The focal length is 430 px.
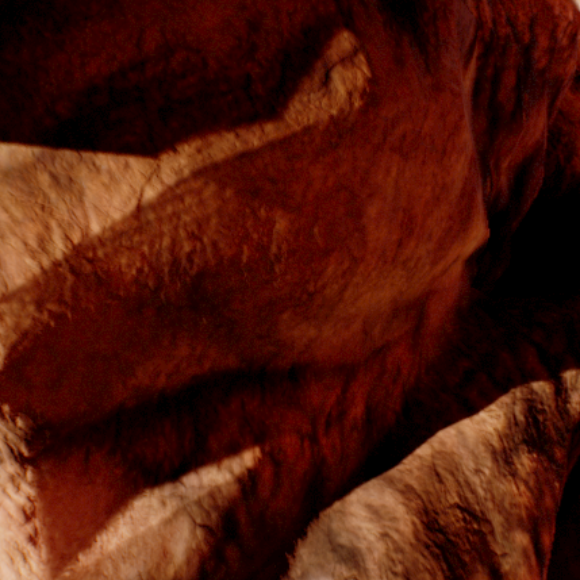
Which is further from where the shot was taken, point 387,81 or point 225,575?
point 387,81

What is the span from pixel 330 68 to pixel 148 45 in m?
0.96

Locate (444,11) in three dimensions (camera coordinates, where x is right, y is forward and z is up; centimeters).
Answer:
(112, 294, 202)

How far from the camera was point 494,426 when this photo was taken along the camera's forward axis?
3095mm

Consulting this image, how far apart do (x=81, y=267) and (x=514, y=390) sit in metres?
3.16

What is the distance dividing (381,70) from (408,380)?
229 centimetres

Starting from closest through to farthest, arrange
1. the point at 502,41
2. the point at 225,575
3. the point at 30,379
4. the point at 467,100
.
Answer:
the point at 30,379 < the point at 225,575 < the point at 467,100 < the point at 502,41

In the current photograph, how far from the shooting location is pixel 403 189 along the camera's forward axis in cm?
270

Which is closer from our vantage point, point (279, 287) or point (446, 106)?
point (279, 287)

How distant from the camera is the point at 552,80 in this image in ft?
18.3

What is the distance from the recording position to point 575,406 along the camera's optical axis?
3.45 m

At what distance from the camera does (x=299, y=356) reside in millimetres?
2804

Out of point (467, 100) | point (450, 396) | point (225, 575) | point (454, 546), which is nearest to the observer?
point (225, 575)

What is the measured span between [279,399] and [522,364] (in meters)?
2.24

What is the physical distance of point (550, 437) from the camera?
3214mm

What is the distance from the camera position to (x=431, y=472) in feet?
9.06

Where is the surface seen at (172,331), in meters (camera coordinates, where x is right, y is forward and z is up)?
(-0.57, 2.25, -0.20)

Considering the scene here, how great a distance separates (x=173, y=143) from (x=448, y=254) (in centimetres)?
221

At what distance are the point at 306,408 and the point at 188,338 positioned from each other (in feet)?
2.90

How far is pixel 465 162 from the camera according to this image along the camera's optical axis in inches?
126

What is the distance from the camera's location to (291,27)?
2.32m

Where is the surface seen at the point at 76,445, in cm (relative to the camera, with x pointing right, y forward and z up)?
(-92, 205, -67)
